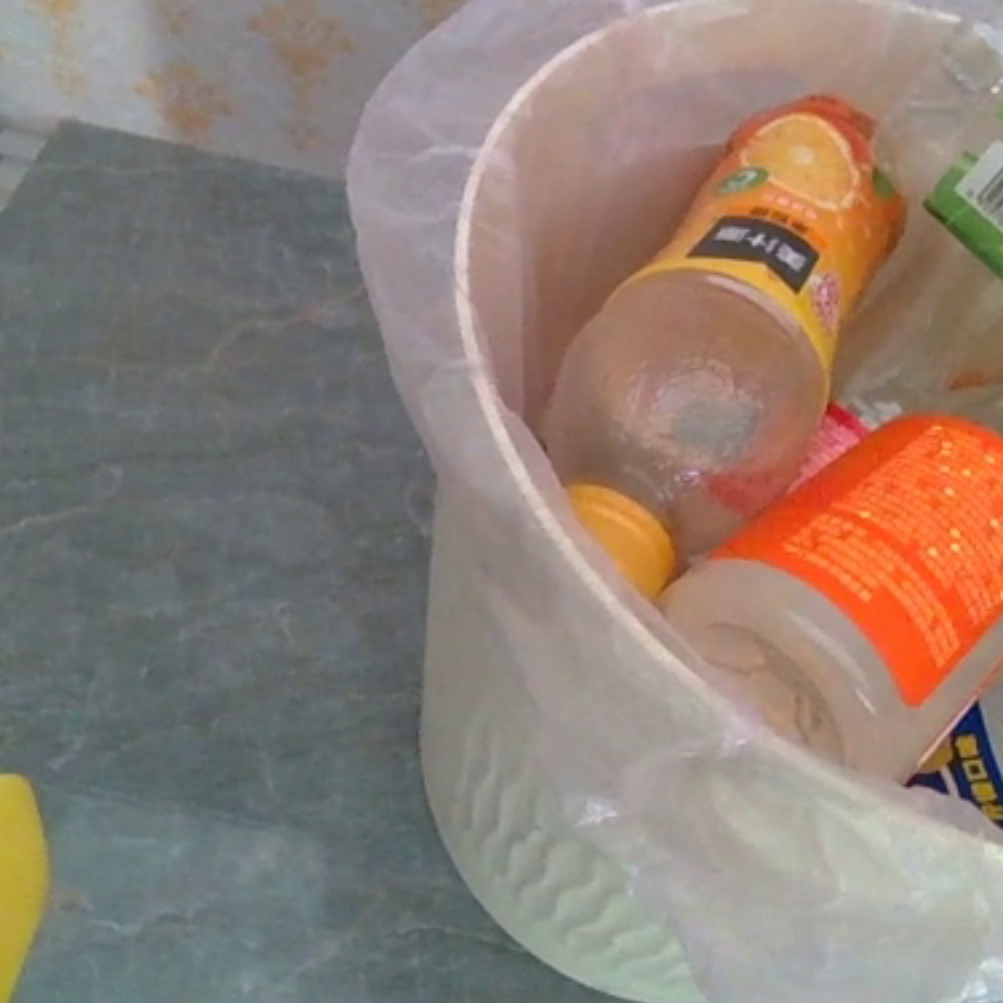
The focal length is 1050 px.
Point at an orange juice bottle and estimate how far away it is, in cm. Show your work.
Position in the image: (686, 409)
Edge pixels: (643, 268), (823, 409)
Apparent size = sqrt((823 - 643)^2 + (409 - 268)^2) = 229 px
Physical size ≈ 5.6 cm
Distance from the camera = focal length * physical size / apparent size = 1050 * 5.6 / 229 = 25.7 cm
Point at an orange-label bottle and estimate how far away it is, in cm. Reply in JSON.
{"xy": [793, 217], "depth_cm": 28.2}
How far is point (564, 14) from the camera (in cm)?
28.2
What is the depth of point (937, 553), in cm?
20.8
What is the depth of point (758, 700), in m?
0.191
